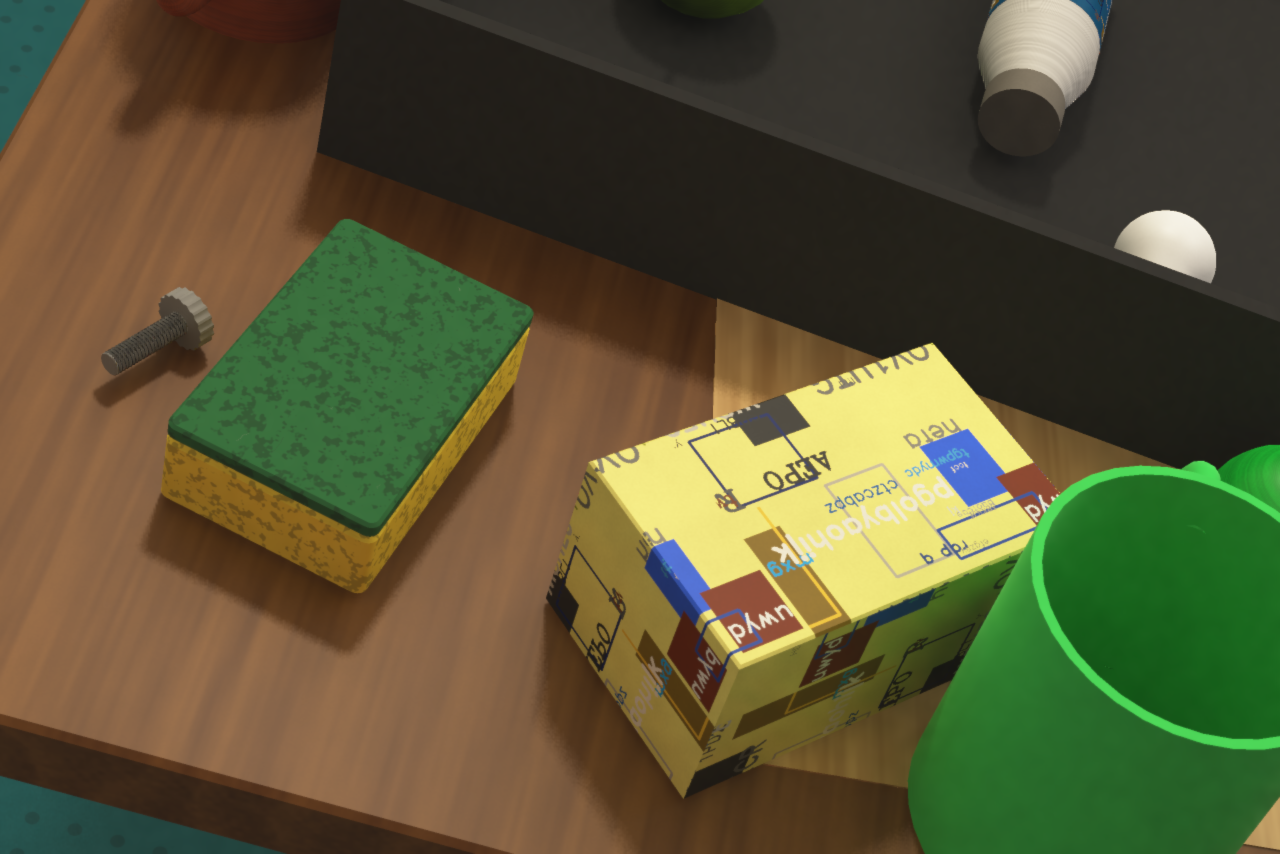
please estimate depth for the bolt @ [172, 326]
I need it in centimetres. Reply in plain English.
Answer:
Seen from the camera, the bolt @ [172, 326] lies at a depth of 72.2 centimeters.
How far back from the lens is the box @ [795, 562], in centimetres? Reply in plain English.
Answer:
The depth of the box @ [795, 562] is 64.5 centimeters.
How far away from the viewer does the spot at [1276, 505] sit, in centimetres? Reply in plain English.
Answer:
The picture puts the spot at [1276, 505] at a depth of 72.0 centimeters.
